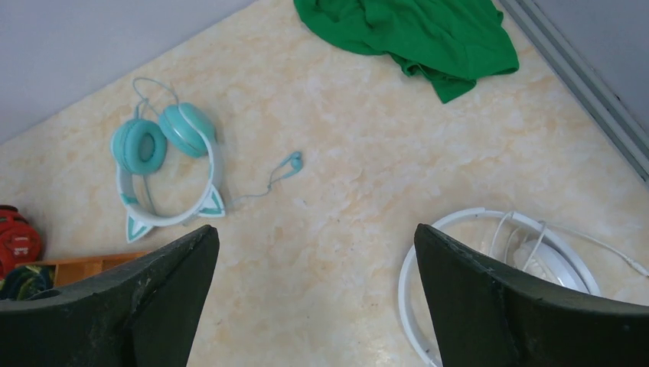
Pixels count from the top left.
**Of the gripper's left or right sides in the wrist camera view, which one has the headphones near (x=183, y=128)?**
left

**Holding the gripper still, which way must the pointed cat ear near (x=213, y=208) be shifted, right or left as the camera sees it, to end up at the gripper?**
right

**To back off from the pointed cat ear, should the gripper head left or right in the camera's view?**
right

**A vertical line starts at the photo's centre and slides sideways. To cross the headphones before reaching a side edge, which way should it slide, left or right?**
left

